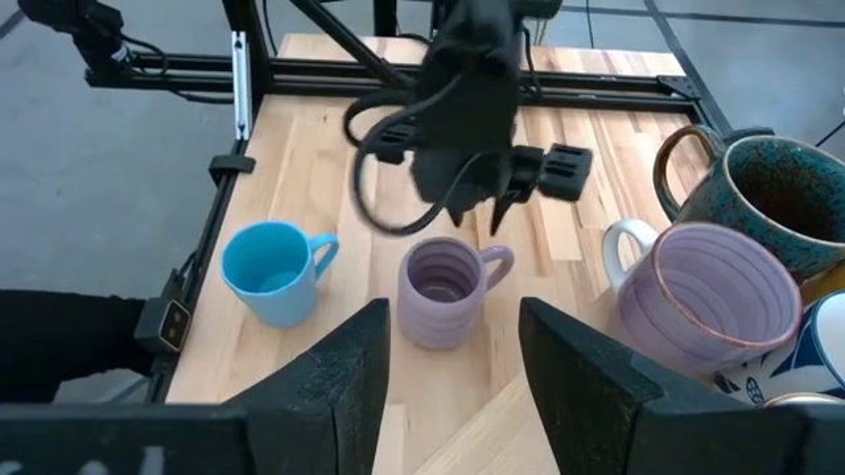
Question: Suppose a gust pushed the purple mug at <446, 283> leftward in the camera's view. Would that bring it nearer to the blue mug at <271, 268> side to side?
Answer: Yes

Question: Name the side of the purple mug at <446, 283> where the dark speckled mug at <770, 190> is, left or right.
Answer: Right

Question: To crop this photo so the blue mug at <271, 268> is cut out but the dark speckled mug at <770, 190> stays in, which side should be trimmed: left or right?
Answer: Left

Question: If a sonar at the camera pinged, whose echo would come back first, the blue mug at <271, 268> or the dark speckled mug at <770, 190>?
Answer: The dark speckled mug

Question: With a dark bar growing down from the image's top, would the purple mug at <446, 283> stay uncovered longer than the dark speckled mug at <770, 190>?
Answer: Yes

